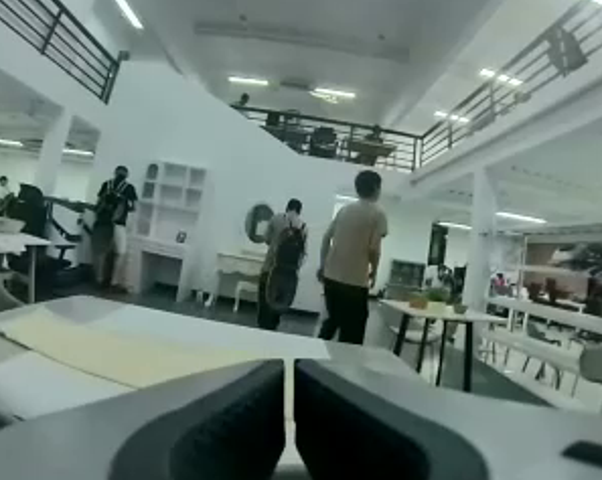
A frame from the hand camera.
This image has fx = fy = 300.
Along the viewing direction, how far away is the surface at column 367, row 150? -> Roughly 6.28 m.
Give me the direct distance from the surface at column 31, row 379 to the surface at column 47, row 154. -> Roughly 4.59 m.
Depth comparison between the surface at column 47, row 154 and the surface at column 110, row 88: which is farther? -> The surface at column 110, row 88.
What's the camera's distance to the surface at column 69, row 71? -> Roughly 3.46 m.
